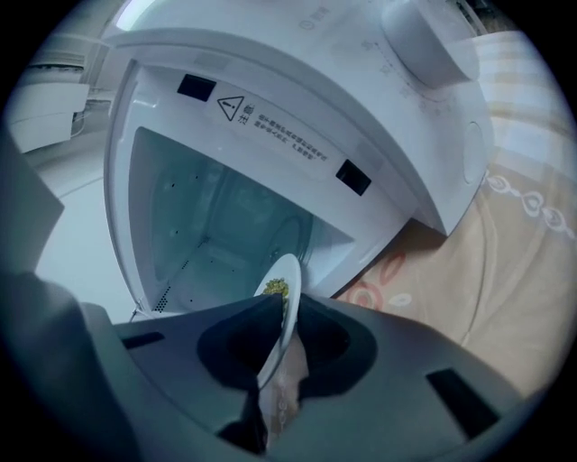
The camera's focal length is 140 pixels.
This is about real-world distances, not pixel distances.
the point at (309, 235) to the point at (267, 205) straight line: 20.2 centimetres.
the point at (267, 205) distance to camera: 33.9 centimetres.
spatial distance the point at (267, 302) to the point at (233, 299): 25.2 centimetres.
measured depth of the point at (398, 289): 8.4 centimetres.
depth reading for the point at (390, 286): 9.1 centimetres.
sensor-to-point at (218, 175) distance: 26.8 centimetres.
